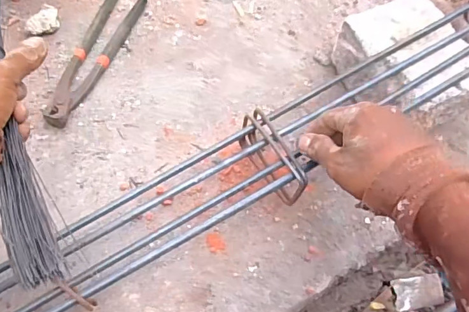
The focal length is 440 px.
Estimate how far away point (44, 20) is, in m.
0.564
